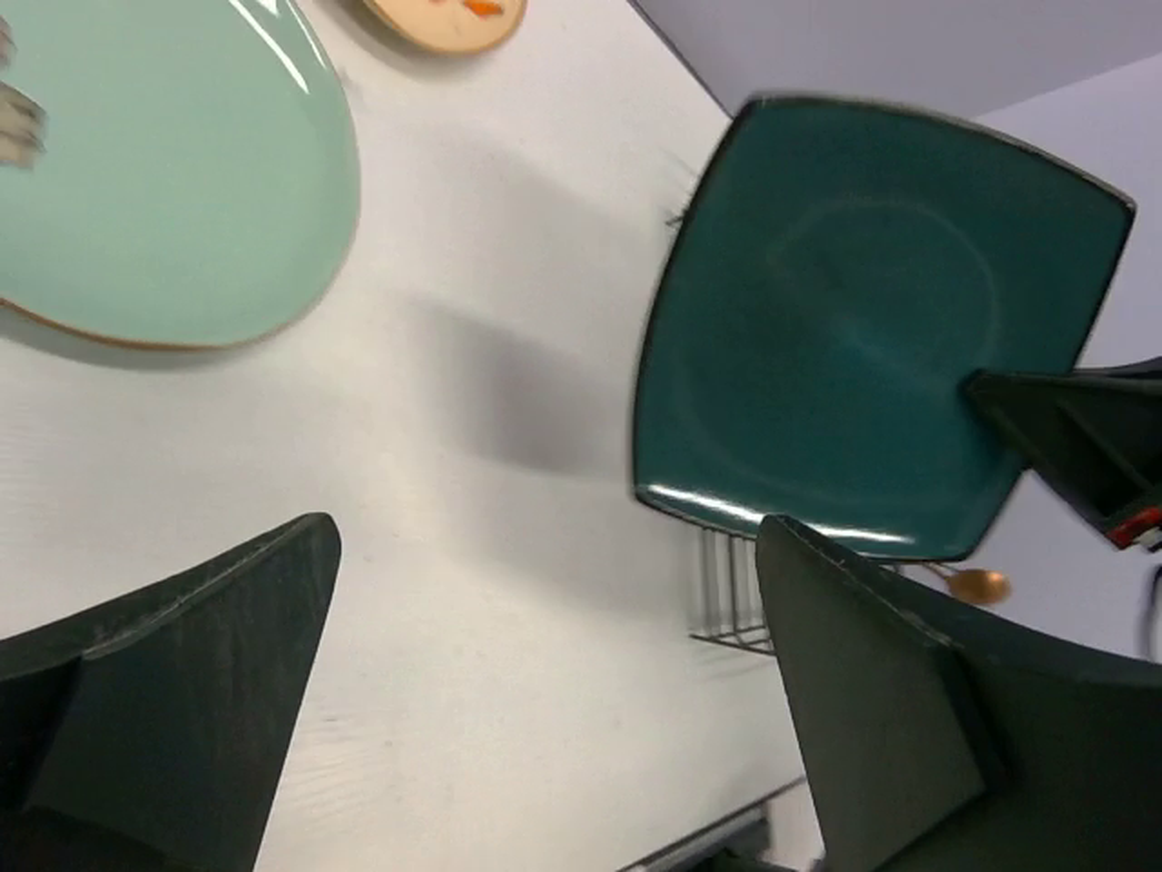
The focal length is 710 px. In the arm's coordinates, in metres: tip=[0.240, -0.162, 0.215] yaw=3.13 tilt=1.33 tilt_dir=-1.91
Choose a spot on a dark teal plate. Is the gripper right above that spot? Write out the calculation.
Dark teal plate: pixel (874, 253)
Spot straight below the gripper: (147, 578)
Error right in the picture: about 0.160 m
Error up in the picture: about 0.131 m
Picture right, in the arm's axes = (cos(yaw), sin(yaw)) = (cos(3.13), sin(3.13)) = (-1.000, 0.012)
Picture up, in the arm's axes = (-sin(yaw), cos(yaw)) = (-0.012, -1.000)
Move = error right * picture right + error up * picture up = 0.160 * (-1.000, 0.012) + 0.131 * (-0.012, -1.000) = (-0.162, -0.129) m
Goal = tip + move = (0.240, -0.162) + (-0.162, -0.129) = (0.078, -0.291) m
Length of the move = sqrt((-0.162)^2 + (-0.129)^2) = 0.207 m
Lined up (within 0.02 m)? 0.207 >= 0.02, so no
